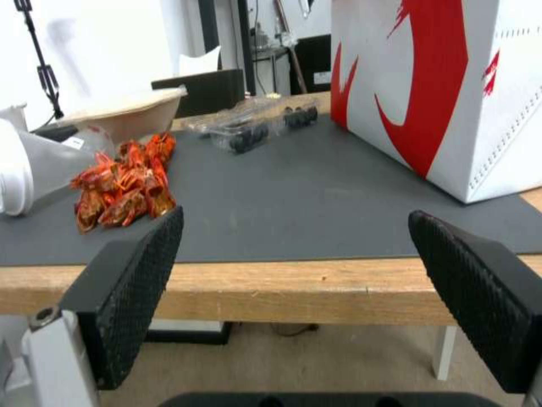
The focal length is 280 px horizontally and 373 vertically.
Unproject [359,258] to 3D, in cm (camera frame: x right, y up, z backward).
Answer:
(6.4, -2.9, -19.6)

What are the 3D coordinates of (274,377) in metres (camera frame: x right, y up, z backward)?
(0.015, -0.488, -1.023)

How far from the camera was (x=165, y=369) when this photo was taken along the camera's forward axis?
1119 mm

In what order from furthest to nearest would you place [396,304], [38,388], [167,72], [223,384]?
1. [223,384]
2. [167,72]
3. [396,304]
4. [38,388]

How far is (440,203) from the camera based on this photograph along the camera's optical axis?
0.23 metres

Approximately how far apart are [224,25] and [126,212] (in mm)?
953

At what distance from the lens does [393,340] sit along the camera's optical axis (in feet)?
3.47

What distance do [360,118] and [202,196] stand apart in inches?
8.76

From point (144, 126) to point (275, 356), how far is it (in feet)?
2.82

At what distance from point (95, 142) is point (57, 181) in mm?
71

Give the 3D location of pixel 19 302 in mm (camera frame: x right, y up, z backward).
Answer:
(-211, -62, -229)

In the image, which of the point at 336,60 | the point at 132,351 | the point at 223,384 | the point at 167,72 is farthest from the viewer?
the point at 223,384

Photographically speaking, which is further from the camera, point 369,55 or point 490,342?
point 369,55

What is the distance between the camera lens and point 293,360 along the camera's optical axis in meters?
1.06

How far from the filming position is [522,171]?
0.23m

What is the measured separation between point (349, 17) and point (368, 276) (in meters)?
0.27

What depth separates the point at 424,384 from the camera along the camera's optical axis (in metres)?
0.93

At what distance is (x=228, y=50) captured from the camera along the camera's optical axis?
1113 millimetres

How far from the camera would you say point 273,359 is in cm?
108.3

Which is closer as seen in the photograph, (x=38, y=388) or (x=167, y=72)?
(x=38, y=388)

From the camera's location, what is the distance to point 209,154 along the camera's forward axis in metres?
0.43

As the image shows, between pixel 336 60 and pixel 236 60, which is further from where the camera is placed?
pixel 236 60

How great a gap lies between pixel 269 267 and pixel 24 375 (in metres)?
0.15
